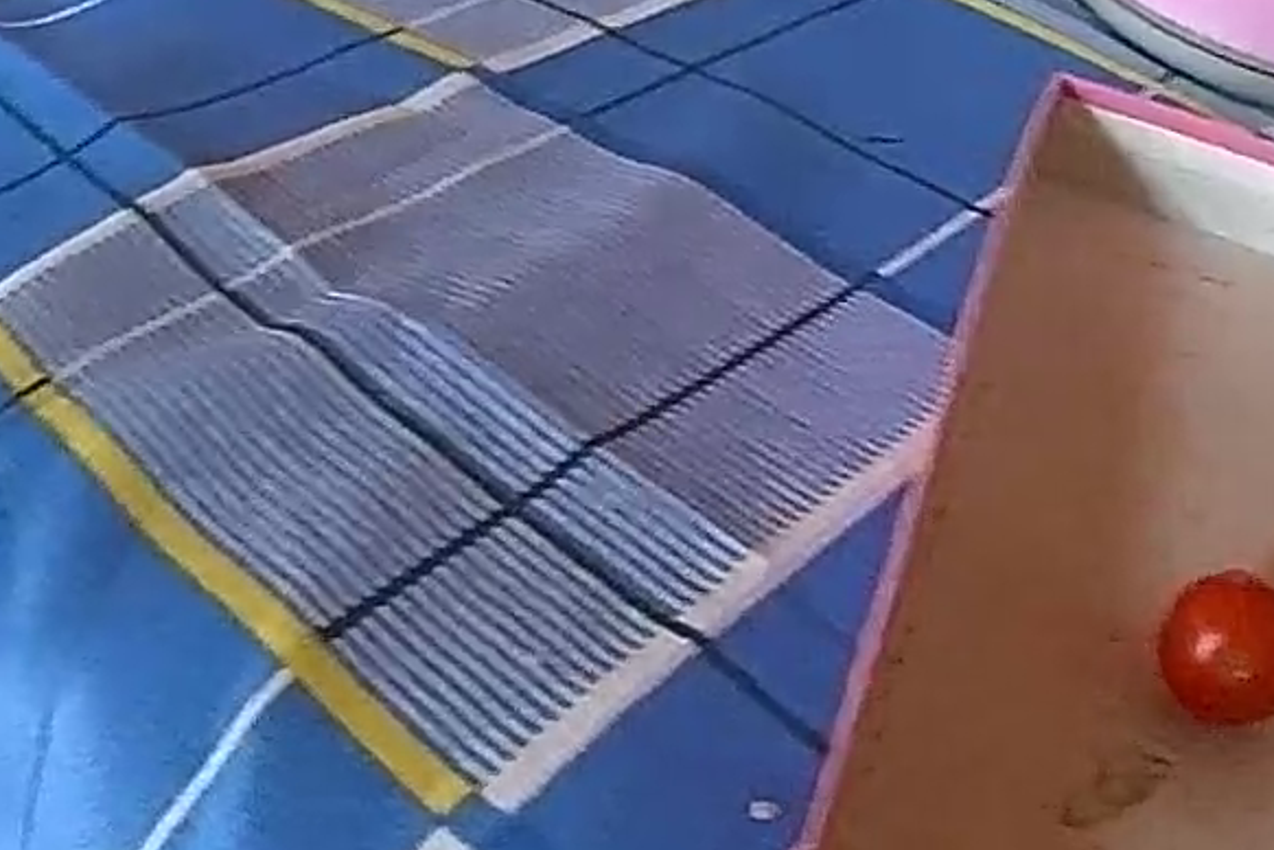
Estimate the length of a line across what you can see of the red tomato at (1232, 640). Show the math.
Actual size ≈ 2.5 cm
Endpoints: (1232, 570), (1232, 724)
Size in pixels = 724 - 570 = 154 px
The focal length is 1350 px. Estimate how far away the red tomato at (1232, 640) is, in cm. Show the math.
Distance from the camera = focal length * actual size / size in pixels = 1350 * 2.5 / 154 = 21.9 cm
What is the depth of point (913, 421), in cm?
26.6
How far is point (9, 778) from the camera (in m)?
0.198
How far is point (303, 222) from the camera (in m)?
0.278
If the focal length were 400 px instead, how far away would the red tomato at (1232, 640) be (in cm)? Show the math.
Distance from the camera = focal length * actual size / size in pixels = 400 * 2.5 / 154 = 6.5 cm
